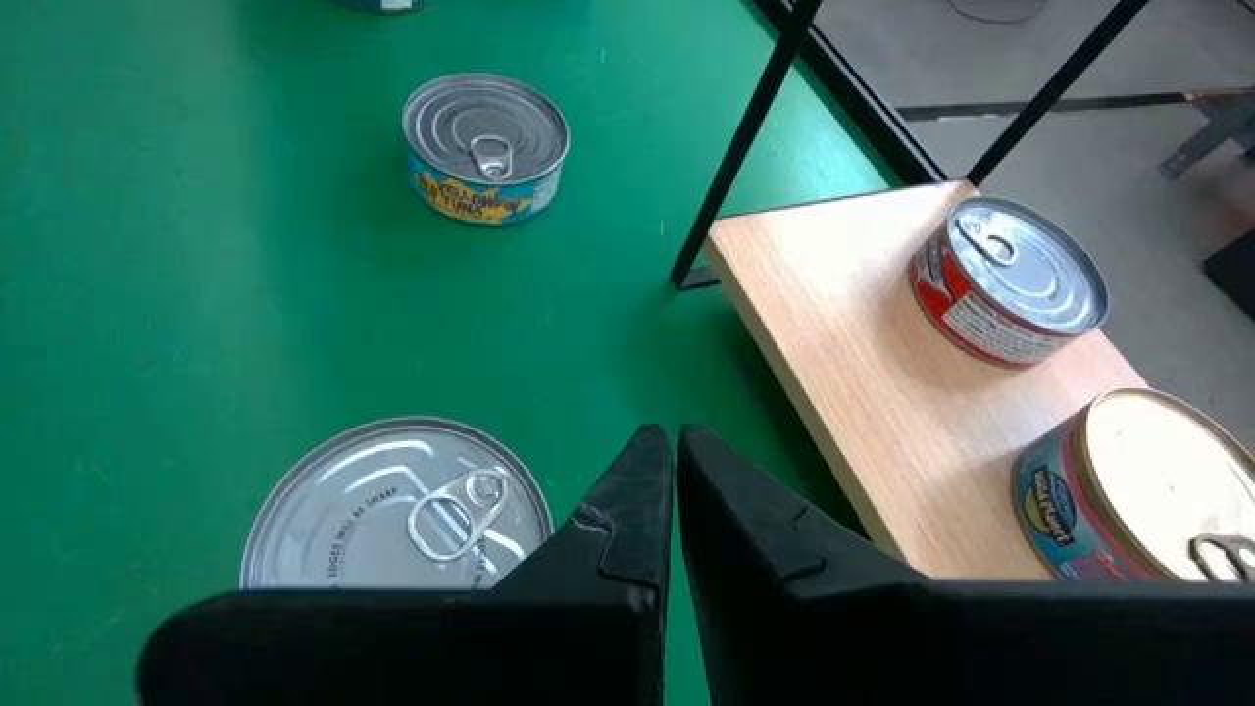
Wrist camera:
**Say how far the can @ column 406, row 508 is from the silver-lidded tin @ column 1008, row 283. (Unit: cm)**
27.7 cm

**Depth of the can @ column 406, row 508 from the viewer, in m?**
0.192 m

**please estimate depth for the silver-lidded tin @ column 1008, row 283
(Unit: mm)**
295 mm

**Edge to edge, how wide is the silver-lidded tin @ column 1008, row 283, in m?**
0.076 m

